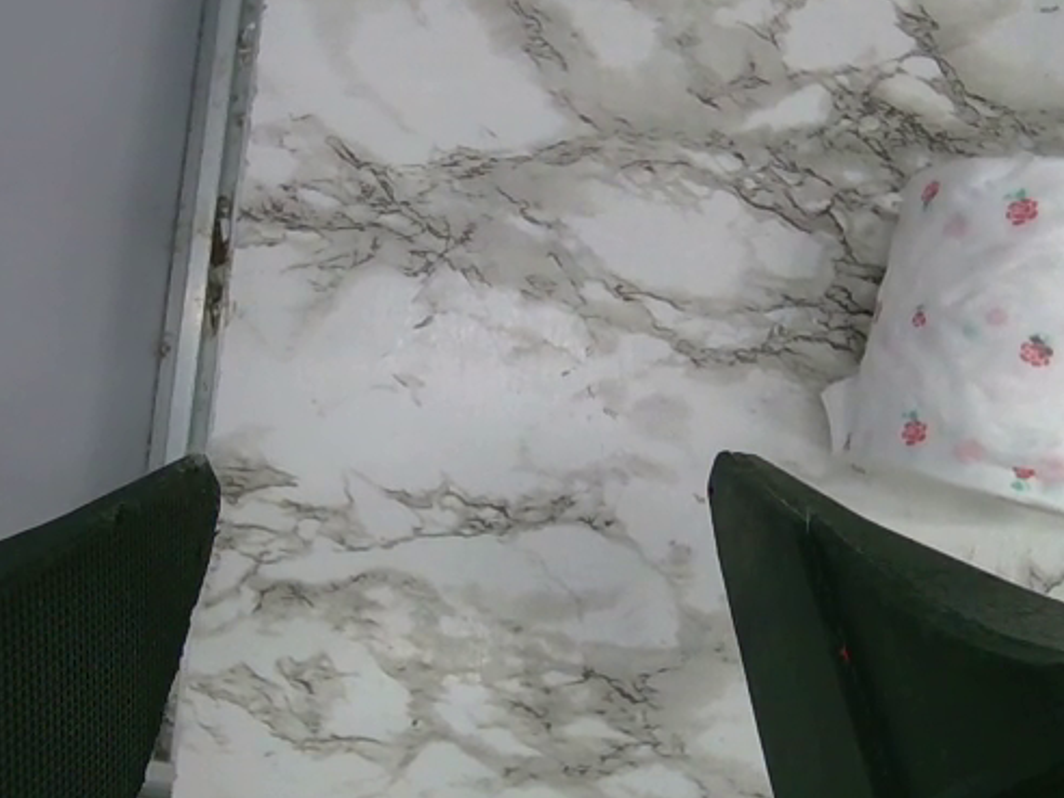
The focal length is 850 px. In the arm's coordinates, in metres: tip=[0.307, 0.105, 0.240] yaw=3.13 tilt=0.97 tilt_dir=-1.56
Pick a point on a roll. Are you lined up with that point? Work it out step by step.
Roll: pixel (1023, 377)
Where the gripper would land if lowered straight down: (502, 461)
Gap right in the image ≈ 0.172 m
Gap up in the image ≈ 0.026 m
Image right, in the arm's axes = (cos(yaw), sin(yaw)) = (cos(3.13), sin(3.13)) = (-1.000, 0.012)
Image up, in the arm's axes = (-sin(yaw), cos(yaw)) = (-0.012, -1.000)
Move = gap right × image right + gap up × image up = 0.172 × (-1.000, 0.012) + 0.026 × (-0.012, -1.000) = (-0.172, -0.024) m
Target = tip + move = (0.307, 0.105) + (-0.172, -0.024) = (0.135, 0.081) m
Length of the move = √((-0.172)² + (-0.024)²) = 0.174 m
Lined up (within 0.02 m)? 0.174 ≥ 0.02, so no
